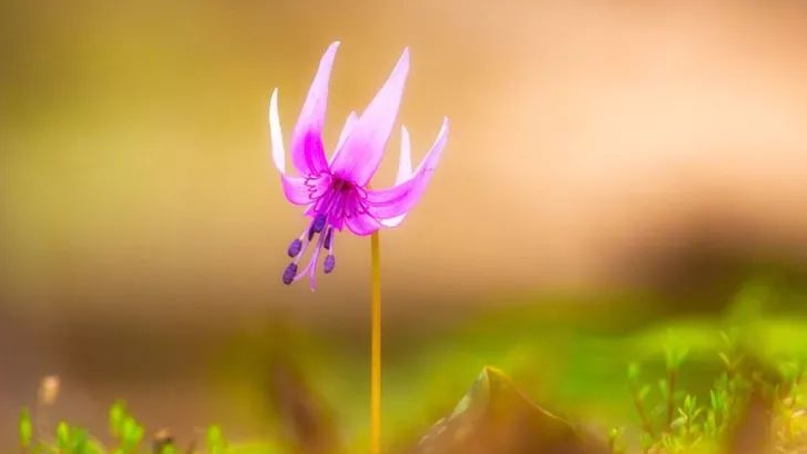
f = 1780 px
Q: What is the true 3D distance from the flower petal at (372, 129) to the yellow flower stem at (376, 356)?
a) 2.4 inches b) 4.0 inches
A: a) 2.4 inches
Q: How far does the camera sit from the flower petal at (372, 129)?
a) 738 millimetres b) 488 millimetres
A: b) 488 millimetres
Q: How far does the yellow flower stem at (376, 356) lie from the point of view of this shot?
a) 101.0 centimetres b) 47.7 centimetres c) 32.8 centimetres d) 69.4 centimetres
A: b) 47.7 centimetres
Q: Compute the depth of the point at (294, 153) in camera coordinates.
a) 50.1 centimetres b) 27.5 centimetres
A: a) 50.1 centimetres
